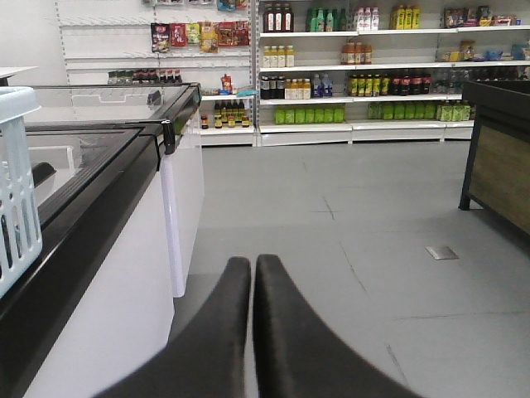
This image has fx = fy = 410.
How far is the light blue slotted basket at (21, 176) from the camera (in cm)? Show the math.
Physical size ~ 15.7 cm
Endpoints: (21, 86), (21, 275)
Size in pixels = 275 - 86 = 189 px
Distance = focal length * physical size / size in pixels = 410 * 15.7 / 189 = 34.1 cm
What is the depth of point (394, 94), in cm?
408.1
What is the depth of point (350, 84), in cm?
409.4
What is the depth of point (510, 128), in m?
2.048
